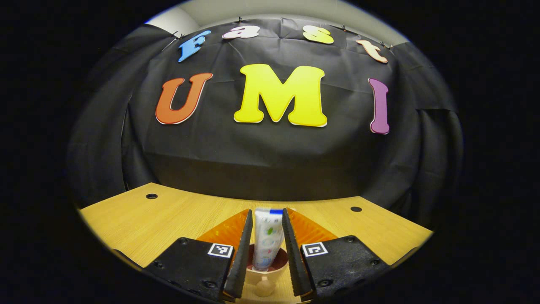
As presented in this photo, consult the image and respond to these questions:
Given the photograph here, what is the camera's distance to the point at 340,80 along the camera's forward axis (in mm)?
442

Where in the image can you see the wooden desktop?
(139, 219)

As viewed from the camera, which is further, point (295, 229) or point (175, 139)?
point (175, 139)

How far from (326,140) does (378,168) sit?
12.98 inches

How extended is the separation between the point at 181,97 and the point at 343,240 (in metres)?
0.658

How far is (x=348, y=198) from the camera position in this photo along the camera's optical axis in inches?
19.97

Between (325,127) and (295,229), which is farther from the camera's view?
(325,127)

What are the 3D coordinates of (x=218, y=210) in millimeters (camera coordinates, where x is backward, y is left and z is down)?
(-381, 162, 200)

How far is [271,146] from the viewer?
46.0 cm

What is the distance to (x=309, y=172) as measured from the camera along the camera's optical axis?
1.577ft

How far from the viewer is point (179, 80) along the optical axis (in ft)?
1.422

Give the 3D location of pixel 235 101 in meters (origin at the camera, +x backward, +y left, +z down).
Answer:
(-0.456, 0.124, -0.230)

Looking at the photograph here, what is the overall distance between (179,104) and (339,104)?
0.663m

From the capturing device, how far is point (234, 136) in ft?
1.497

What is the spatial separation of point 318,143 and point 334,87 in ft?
0.946

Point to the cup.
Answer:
[270,270]

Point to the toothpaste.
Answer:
(268, 236)

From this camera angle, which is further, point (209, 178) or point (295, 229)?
point (209, 178)

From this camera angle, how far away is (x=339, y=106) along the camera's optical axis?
1.486 ft

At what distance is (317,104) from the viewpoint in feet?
1.493
